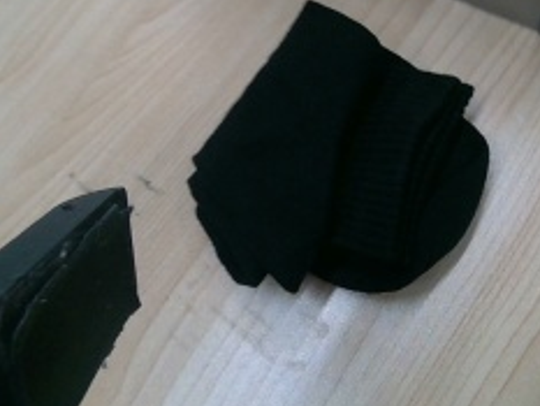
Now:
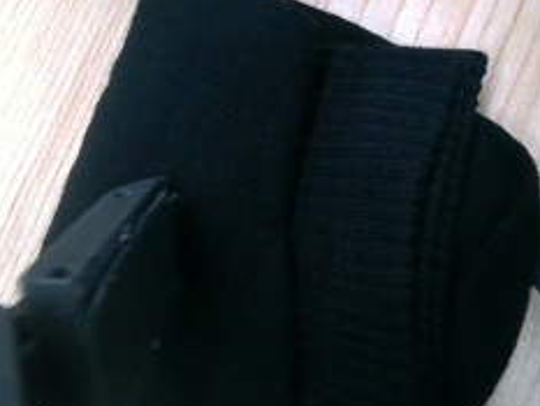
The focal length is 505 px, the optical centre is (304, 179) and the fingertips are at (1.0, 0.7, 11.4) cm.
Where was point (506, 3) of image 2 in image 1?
[497, 68]
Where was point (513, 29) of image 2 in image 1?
[497, 83]
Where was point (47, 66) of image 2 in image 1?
[222, 54]
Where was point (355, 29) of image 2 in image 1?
[407, 63]
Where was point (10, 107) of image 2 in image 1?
[194, 73]
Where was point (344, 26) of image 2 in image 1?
[401, 59]
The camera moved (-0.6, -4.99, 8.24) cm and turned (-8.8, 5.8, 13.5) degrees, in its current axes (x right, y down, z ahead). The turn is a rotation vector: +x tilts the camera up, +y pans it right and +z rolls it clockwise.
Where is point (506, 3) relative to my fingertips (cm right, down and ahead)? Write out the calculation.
Match in image 1: (497, 68)
Lens distortion: small
With the camera's turn undone = (497, 68) rotated by (8.8, -5.8, -13.5) degrees = (409, -49)
Disparity in x = 409 - 506 = -97 px
Pixels from centre = 409 - 304 = 105 px
Depth = (focal length · move right - pixels from centre · move ahead) / disparity = (505 · (-0.6) - 105 · 8.24) / (-97) = (-303 - 865.2) / (-97) = -1168.2 / (-97) = 12.0 cm
Right of the camera = (x - centre x) · depth / focal length = (506 - 304) · 12.0 / 505 = 4.8 cm
Down from the camera = (y - centre y) · depth / focal length = (3 - 179) · 12.0 / 505 = -4.2 cm
From the fingertips = (right, down, depth) - fingertips = (4.8, -4.2, 12.0) - (1.0, 0.7, 11.4) = (3.8, -4.9, 0.6) cm
Between the fingers? no
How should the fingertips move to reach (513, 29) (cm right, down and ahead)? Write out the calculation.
Match in image 1: (497, 83)
Lens distortion: small
With the camera's turn undone = (497, 83) rotated by (8.8, -5.8, -13.5) degrees = (412, -33)
Disparity in x = 412 - 513 = -101 px
Pixels from centre = 412 - 304 = 108 px
Depth = (focal length · move right - pixels from centre · move ahead) / disparity = (505 · (-0.6) - 108 · 8.24) / (-101) = (-303 - 889.92) / (-101) = -1192.92 / (-101) = 11.8 cm
Right of the camera = (x - centre x) · depth / focal length = (513 - 304) · 11.8 / 505 = 4.9 cm
Down from the camera = (y - centre y) · depth / focal length = (29 - 179) · 11.8 / 505 = -3.5 cm
From the fingertips = (right, down, depth) - fingertips = (4.9, -3.5, 11.8) - (1.0, 0.7, 11.4) = (3.9, -4.2, 0.4) cm
Between the fingers? no
